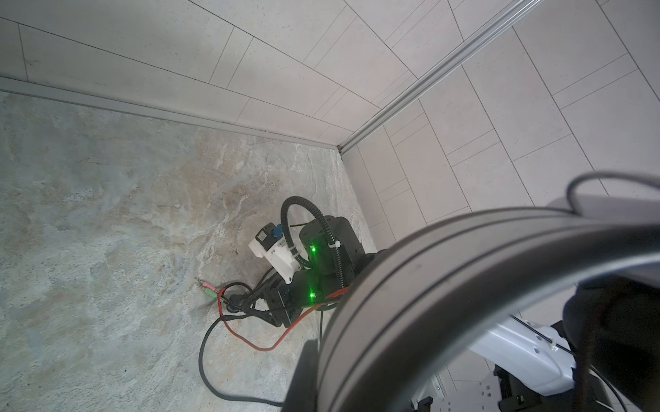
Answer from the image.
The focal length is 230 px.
The point at (x=290, y=55) has a depth from the camera of 48 cm.
Seen from the camera, of the point at (x=297, y=75) and the point at (x=384, y=93) the further one is the point at (x=384, y=93).
The depth at the point at (x=569, y=350) is 29 cm.
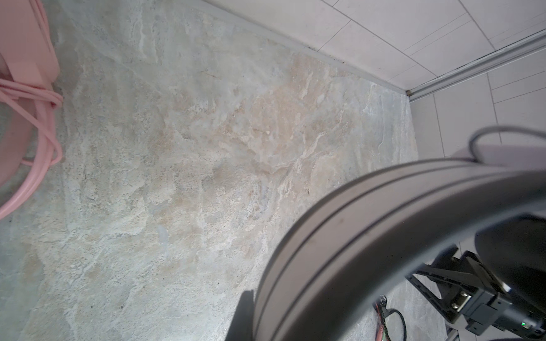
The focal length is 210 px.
The point at (x=273, y=157) has a depth from the camera of 36 cm.
Seen from the camera, of the point at (x=378, y=73) and the point at (x=141, y=239) the further one is the point at (x=378, y=73).
The depth at the point at (x=192, y=5) is 32 cm.
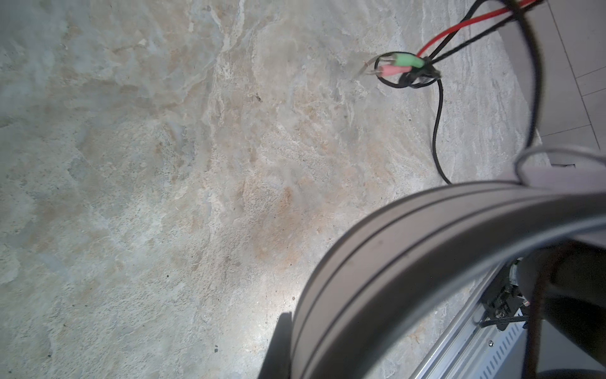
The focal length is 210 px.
The point at (x=442, y=181) has a depth from the camera of 36 cm.
Seen from the camera, of the point at (x=481, y=268) and the point at (x=228, y=344) the further one is the point at (x=228, y=344).
The depth at the point at (x=183, y=21) is 24 cm.
